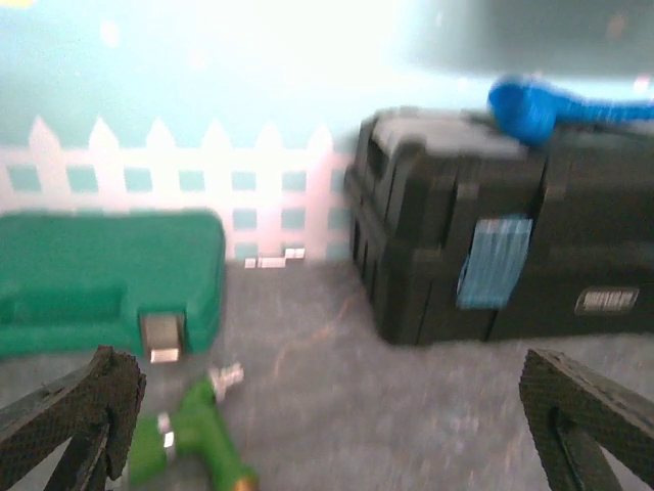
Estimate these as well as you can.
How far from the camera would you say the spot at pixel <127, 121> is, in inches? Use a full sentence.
The spot at pixel <127, 121> appears at a camera distance of 16.9 inches.
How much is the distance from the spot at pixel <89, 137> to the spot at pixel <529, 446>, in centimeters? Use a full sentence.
The Euclidean distance from the spot at pixel <89, 137> to the spot at pixel <529, 446> measures 50.9 centimeters.
